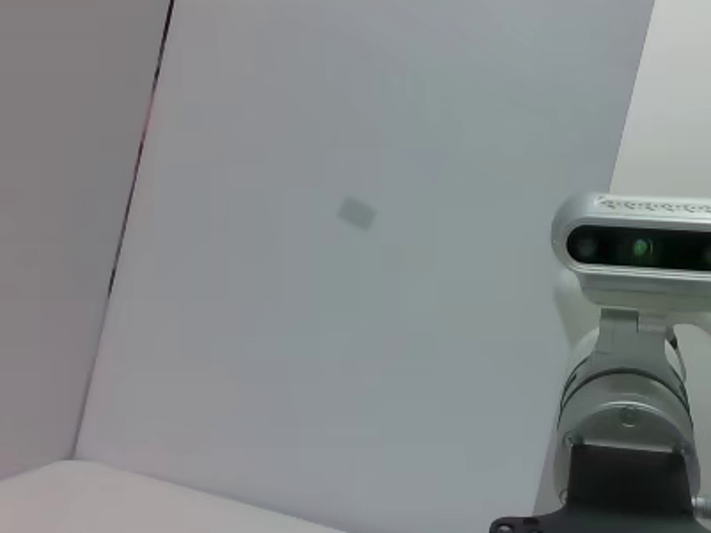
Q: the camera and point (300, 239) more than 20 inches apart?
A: Yes.
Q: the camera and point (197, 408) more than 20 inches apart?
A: Yes.
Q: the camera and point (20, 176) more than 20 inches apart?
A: Yes.
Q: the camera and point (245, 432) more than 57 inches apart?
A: No.
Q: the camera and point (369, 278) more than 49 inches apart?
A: No.
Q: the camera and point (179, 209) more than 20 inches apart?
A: Yes.
